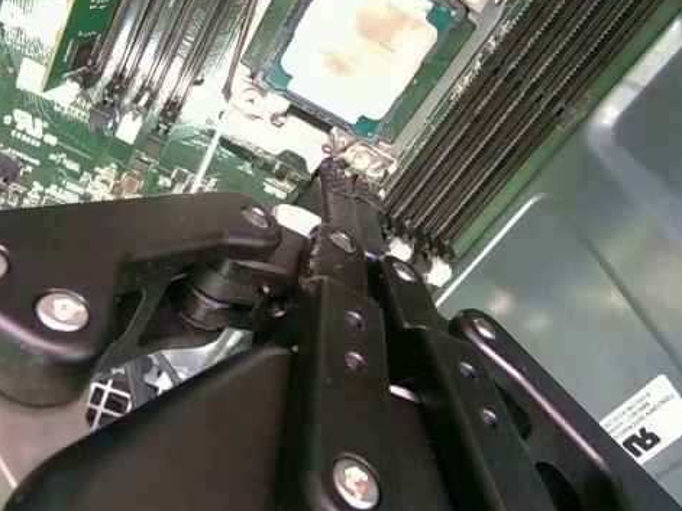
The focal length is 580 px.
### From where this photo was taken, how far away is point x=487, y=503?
2.8 inches

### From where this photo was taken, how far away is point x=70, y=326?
2.6 inches

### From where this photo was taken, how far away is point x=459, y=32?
7.9 inches

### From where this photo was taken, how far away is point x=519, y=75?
8.2 inches

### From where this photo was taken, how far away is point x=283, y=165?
8.9 inches

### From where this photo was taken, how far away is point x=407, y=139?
8.7 inches

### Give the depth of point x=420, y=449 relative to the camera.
3.3 inches

